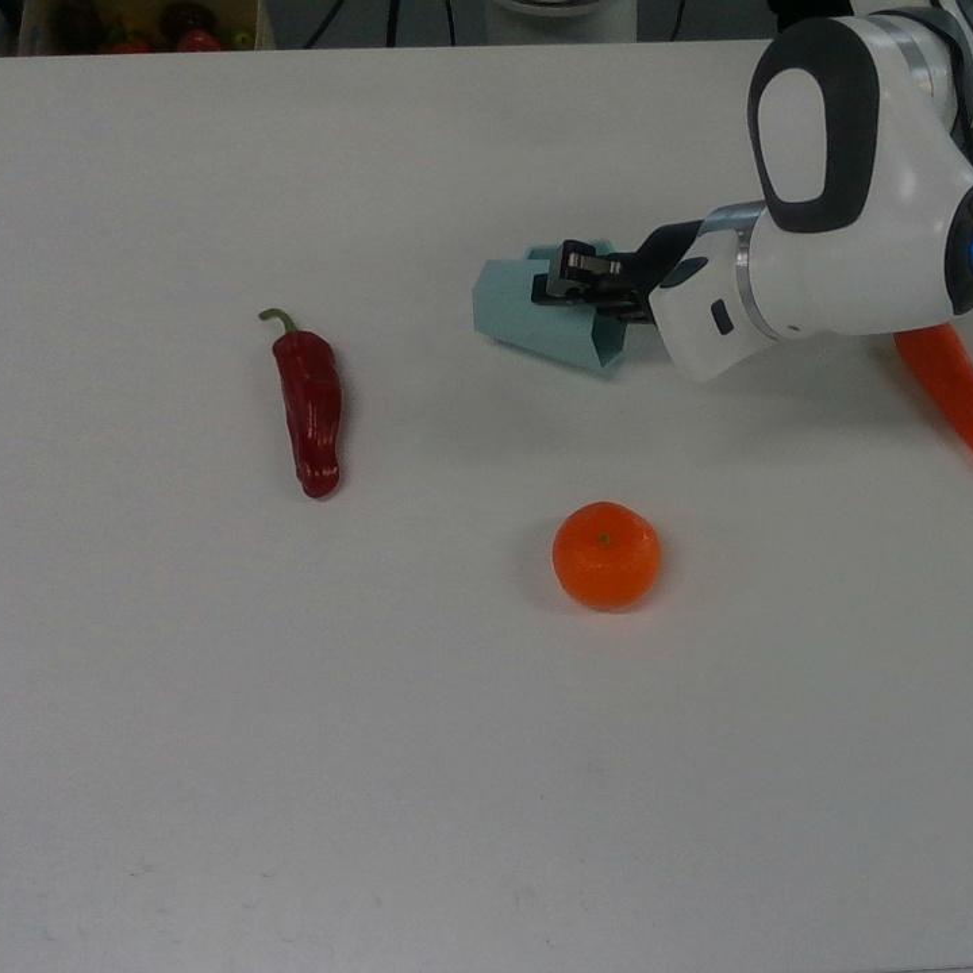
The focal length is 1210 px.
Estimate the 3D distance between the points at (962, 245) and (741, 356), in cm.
15.7
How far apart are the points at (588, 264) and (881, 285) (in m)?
0.223
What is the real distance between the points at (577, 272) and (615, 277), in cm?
2.5
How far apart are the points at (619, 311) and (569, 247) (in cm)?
7.8
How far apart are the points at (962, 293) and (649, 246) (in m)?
0.223
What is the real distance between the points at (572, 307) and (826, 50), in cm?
31.7
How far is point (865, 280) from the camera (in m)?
0.667
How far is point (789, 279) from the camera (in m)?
0.703
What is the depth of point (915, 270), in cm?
64.7
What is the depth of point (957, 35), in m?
0.707
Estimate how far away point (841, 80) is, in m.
0.638
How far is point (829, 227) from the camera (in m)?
0.674
